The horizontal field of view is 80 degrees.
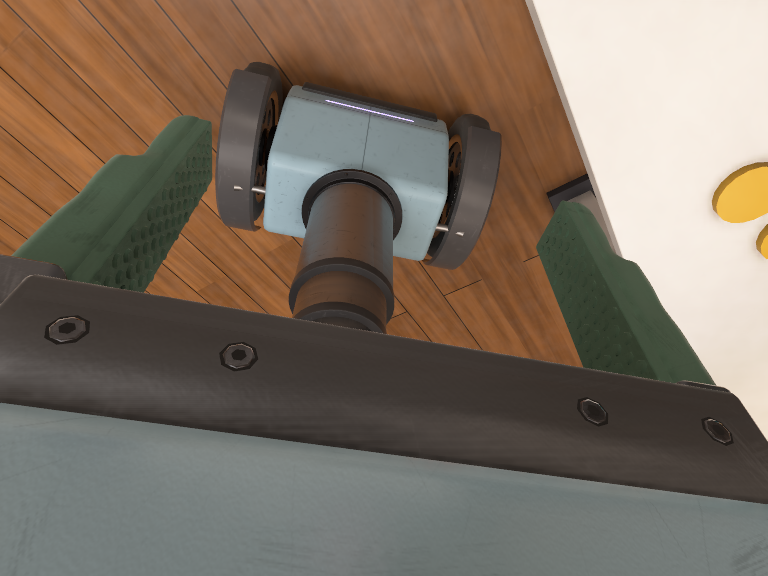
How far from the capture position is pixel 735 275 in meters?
0.47

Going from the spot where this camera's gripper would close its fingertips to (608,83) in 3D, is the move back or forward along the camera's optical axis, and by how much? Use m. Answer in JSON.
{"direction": "forward", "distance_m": 0.198}

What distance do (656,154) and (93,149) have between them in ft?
4.33

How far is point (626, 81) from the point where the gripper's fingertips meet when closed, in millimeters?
295

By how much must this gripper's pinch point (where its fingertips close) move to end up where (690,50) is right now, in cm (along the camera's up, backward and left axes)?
(13.9, -18.3, -21.9)

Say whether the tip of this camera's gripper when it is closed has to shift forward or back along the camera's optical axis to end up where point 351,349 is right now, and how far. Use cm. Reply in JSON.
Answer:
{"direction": "back", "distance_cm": 8.4}

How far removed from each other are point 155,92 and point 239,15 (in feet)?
0.95

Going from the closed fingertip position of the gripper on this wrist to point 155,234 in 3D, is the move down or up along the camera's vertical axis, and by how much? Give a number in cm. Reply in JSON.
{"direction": "down", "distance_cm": 1.9}

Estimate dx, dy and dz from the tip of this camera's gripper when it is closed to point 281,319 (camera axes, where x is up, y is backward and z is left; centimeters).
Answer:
(-3.6, 8.3, 1.6)

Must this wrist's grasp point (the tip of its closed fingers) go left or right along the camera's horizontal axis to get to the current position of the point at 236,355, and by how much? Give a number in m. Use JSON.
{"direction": "left", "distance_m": 0.021}

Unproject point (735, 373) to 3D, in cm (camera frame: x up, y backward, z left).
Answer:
(-10.6, -57.1, -43.6)

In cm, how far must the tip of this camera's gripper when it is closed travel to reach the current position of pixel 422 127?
86.4

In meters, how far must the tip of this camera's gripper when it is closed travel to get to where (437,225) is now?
0.81

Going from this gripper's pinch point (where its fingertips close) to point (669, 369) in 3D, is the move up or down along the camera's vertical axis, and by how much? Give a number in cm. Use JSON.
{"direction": "down", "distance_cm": 4.9}

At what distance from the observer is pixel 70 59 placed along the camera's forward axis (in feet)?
3.51

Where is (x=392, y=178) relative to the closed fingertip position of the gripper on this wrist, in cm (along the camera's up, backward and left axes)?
(17.5, -72.0, -1.4)

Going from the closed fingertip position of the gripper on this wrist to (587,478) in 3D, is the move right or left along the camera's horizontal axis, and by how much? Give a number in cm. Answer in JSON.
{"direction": "right", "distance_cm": 2.4}

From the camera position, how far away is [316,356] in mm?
63

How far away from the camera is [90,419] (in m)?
0.05

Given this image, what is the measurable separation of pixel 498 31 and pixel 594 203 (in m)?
0.49
